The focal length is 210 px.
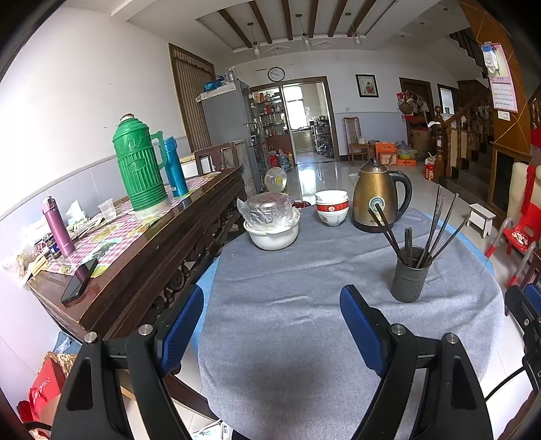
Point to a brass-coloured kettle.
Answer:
(376,198)

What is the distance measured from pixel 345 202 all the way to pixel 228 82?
2918mm

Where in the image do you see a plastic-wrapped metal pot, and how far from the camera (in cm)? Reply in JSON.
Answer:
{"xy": [268, 206], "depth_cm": 60.0}

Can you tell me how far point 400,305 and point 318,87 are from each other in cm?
498.8

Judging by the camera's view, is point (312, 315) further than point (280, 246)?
No

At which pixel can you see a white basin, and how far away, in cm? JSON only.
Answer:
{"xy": [272, 234], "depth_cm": 60.7}

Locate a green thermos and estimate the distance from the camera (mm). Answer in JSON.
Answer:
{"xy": [138, 166], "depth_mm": 505}

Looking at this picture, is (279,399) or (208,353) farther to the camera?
(208,353)

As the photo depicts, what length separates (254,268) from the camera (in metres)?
0.596

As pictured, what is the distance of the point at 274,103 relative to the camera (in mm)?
4119

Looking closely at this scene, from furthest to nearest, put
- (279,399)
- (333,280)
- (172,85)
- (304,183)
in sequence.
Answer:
(304,183)
(172,85)
(333,280)
(279,399)

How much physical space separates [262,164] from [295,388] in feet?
11.355

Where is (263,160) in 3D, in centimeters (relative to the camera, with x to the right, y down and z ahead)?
(-10.6, -128.9, 356.1)

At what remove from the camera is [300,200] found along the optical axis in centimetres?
275.1

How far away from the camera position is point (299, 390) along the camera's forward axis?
0.891 feet

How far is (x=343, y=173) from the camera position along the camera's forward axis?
3.520 meters

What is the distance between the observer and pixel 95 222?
692 millimetres

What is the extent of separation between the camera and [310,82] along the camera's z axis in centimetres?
368.6

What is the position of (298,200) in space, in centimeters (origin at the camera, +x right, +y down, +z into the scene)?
(38.8, -43.5, 276.2)

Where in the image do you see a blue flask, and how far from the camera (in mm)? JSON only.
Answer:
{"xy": [175, 168], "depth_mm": 694}

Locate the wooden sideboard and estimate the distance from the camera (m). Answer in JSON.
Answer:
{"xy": [162, 237], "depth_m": 0.461}

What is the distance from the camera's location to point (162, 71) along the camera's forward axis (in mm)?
1674

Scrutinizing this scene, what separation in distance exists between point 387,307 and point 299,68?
4.952 meters
